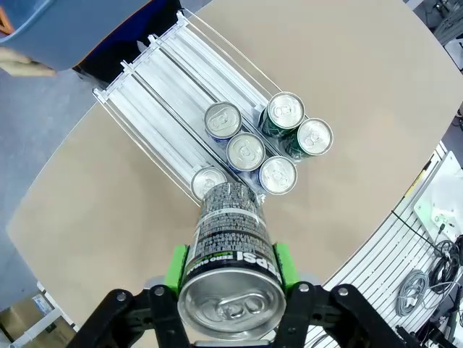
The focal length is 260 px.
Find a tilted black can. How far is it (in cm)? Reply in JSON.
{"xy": [229, 225], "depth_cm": 13.3}
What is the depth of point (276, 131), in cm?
36.7
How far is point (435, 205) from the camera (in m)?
0.597
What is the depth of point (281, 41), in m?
0.481
